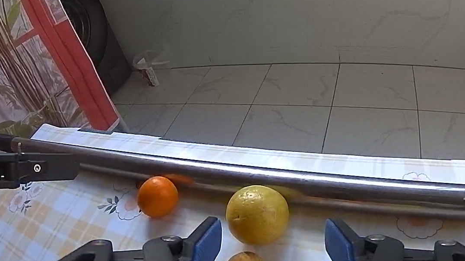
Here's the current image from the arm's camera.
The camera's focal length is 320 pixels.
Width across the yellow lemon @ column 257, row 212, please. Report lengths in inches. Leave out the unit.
1.8
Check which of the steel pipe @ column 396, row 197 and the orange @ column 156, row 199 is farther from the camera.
orange
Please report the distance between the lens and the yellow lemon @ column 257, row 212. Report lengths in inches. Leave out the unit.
8.7
